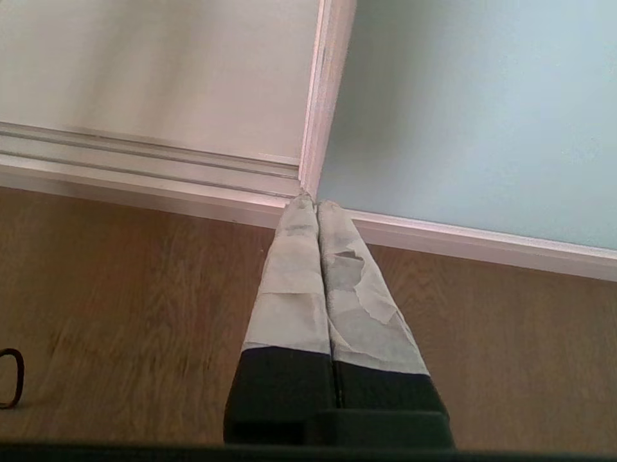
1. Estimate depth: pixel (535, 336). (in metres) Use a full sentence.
The camera is separated from pixel (535, 336) by 0.713 m.
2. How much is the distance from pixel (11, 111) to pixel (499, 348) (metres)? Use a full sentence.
The real-world distance between pixel (11, 111) and pixel (499, 348) is approximately 0.930 m.
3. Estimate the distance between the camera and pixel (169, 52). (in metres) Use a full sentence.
Seen from the camera, pixel (169, 52) lies at a depth of 0.761 m.
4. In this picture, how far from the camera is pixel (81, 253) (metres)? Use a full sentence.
Judging by eye, pixel (81, 253) is 0.687 m from the camera.
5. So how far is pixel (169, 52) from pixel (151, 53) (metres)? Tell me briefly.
Straight-line distance, pixel (169, 52) to pixel (151, 53): 0.034 m.
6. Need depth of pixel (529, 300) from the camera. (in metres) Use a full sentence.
In this image, the depth of pixel (529, 300) is roughly 0.741 m.
